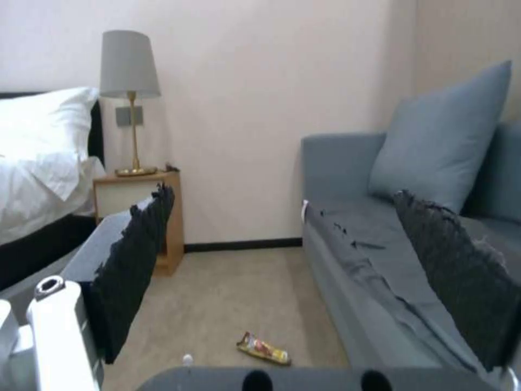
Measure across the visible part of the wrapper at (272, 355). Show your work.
Real span ≈ 20.1 cm
Opposite edges: (241, 339), (290, 364)
Span in the image = sqrt((290 - 241)^2 + (364 - 339)^2) = 55 px
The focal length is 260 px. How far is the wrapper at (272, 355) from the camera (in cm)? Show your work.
Depth = focal length * real span / span in the image = 260 * 20.1 / 55 = 95.0 cm
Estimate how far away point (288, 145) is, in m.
1.787
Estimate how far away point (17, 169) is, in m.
1.023
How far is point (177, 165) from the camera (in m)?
1.780
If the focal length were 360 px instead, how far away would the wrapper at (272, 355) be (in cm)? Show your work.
Depth = focal length * real span / span in the image = 360 * 20.1 / 55 = 131.6 cm
